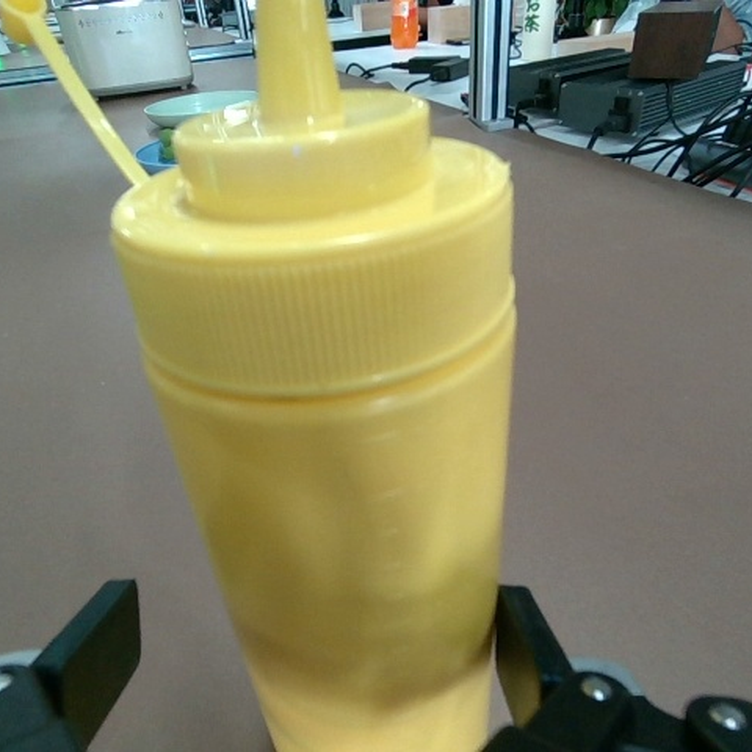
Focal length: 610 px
| the yellow bottle @ column 318, row 265 camera depth | 7.6 cm |
